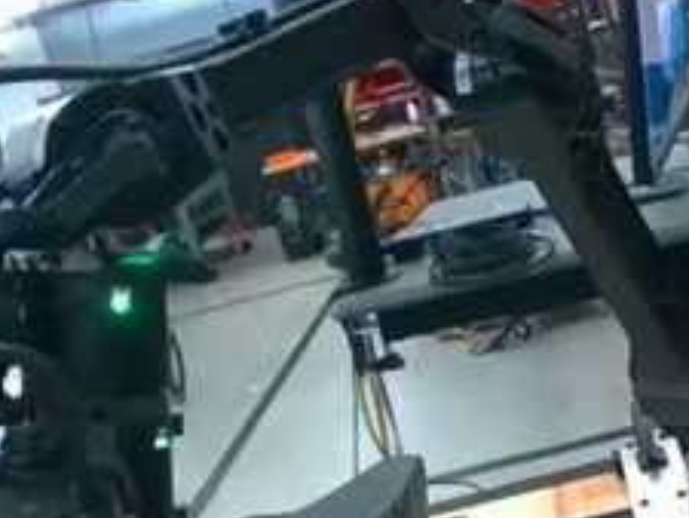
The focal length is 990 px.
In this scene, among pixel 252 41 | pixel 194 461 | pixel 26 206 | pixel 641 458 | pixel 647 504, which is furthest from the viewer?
pixel 194 461

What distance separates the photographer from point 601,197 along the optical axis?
0.591 meters

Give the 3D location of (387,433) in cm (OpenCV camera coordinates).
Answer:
(6.1, 23.9, 136.4)

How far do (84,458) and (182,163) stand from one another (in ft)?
0.415

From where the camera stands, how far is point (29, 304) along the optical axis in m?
0.424

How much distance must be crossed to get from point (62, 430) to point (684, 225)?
2.923 feet

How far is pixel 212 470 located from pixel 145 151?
346.7 cm

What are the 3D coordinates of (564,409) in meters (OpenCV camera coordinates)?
(0.738, 0.504, 3.249)

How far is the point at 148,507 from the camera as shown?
0.426 metres

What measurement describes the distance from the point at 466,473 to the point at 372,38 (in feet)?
8.712

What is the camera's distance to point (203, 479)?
370.3 cm

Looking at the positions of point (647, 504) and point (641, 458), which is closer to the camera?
point (647, 504)

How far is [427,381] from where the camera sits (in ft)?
13.045

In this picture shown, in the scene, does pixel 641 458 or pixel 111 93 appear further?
pixel 641 458

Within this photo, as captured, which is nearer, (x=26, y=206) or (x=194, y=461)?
(x=26, y=206)

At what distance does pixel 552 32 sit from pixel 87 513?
34.1 centimetres

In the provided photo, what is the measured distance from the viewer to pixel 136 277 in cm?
43.6

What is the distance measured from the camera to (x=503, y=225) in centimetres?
117.3

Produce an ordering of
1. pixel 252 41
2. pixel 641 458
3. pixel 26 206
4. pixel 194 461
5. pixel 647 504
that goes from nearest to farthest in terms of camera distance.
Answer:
pixel 26 206
pixel 252 41
pixel 647 504
pixel 641 458
pixel 194 461

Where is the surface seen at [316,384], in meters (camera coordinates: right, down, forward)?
(-0.102, 0.548, 4.395)

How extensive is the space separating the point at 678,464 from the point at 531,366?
9.949 feet

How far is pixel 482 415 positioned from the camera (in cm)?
342.9

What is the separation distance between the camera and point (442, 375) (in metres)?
3.954
